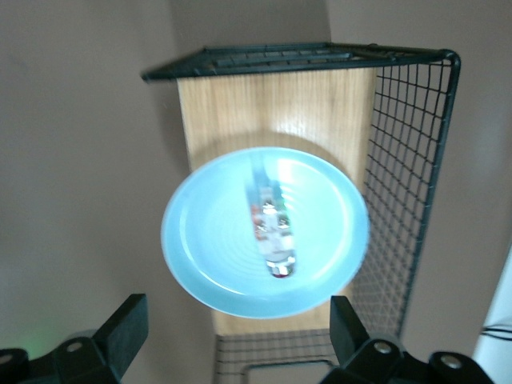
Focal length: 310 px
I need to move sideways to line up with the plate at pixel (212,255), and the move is 0.035 m left.
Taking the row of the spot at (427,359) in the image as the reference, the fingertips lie above it.
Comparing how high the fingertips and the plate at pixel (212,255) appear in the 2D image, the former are lower.
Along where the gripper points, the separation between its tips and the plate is 0.141 m.
